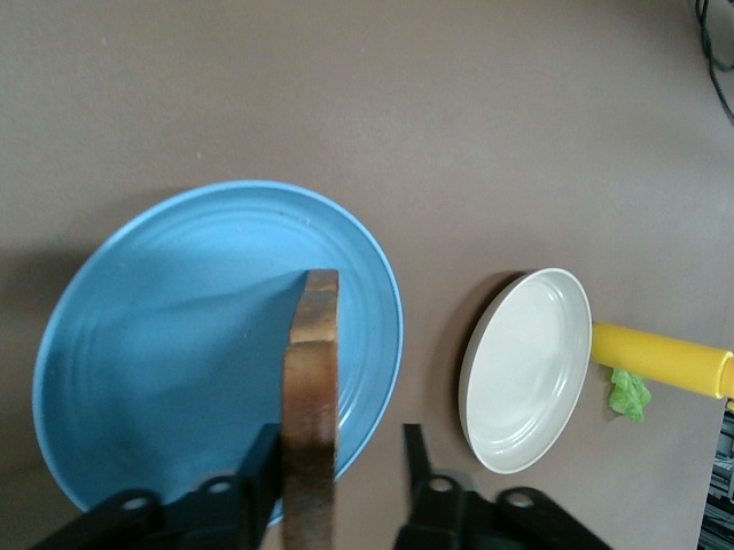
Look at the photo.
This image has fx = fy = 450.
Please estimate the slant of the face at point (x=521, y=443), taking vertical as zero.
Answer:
approximately 63°
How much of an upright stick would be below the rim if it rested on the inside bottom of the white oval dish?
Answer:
approximately 2 cm
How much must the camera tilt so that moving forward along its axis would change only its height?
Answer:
approximately 38°
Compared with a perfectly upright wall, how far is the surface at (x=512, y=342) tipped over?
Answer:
approximately 89°
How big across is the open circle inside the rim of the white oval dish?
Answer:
approximately 19 cm
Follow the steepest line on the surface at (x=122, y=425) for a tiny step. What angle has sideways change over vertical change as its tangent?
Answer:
approximately 82°
